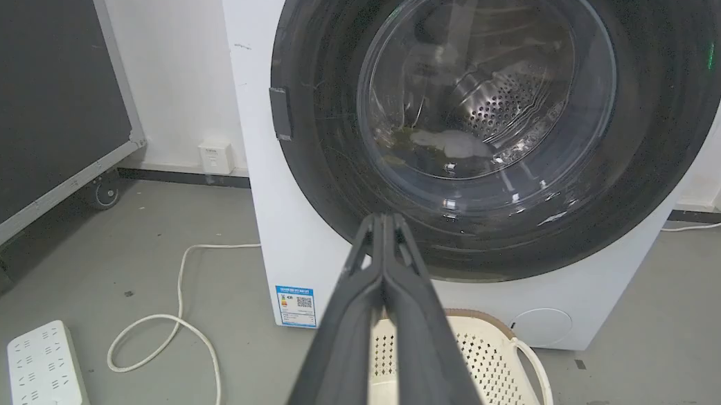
- How far is the black wheeled equipment case at (24, 101) away from the point at (334, 118), in millimeters? Return JSON.
- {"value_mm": 780}
- depth from camera for the black wheeled equipment case at (24, 101)
Measure in millimeters. Return JSON.
- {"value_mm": 755}
- Which of these is closer to the viewer: the point at (334, 118) or the point at (562, 354)? Return JSON.
- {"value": "point at (334, 118)"}
- Which is farther away in this picture, the point at (75, 221) or the point at (43, 266)? Return JSON.
- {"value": "point at (75, 221)"}
